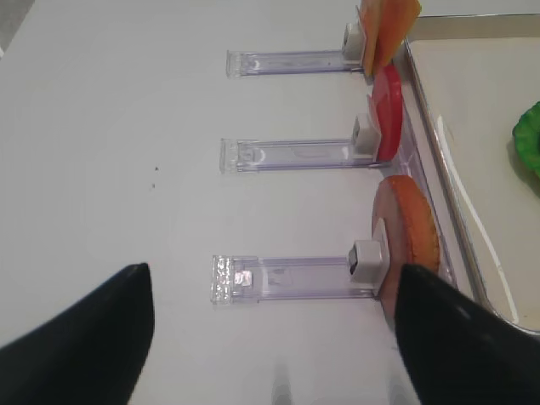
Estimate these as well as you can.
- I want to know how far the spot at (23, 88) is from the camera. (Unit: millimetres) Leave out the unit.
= 465
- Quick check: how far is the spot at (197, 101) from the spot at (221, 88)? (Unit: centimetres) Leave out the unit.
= 3.1
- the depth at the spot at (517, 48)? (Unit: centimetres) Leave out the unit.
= 46.9
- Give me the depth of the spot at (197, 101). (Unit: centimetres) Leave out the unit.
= 44.4
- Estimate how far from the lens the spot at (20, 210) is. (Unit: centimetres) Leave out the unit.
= 37.2
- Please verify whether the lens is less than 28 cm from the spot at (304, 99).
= No.
